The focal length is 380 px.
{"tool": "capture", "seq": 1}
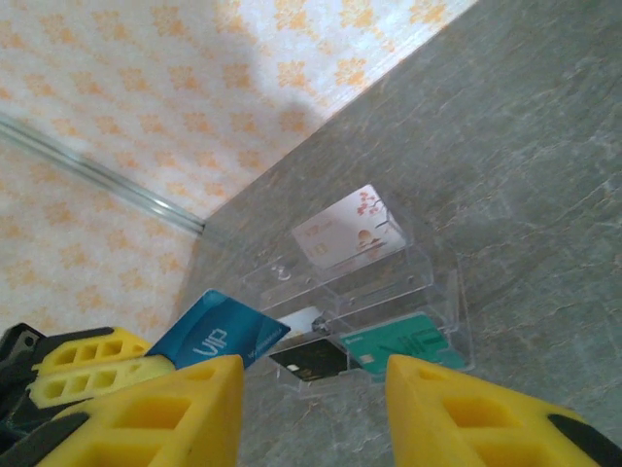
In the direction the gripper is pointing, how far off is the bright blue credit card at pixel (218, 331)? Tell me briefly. About 0.086 metres.
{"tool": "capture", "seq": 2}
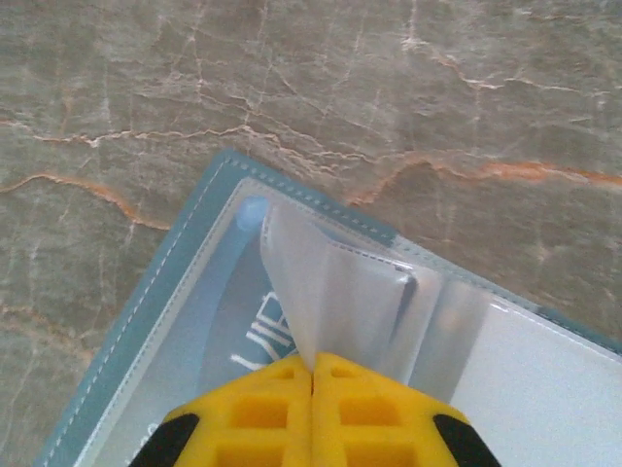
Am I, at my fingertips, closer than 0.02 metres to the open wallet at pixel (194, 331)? no
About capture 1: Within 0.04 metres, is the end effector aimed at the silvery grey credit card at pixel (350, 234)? no
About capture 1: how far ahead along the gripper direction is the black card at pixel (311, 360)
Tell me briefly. Approx. 0.204 metres.
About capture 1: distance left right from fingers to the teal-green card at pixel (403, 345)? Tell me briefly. Maybe 0.068 metres right.
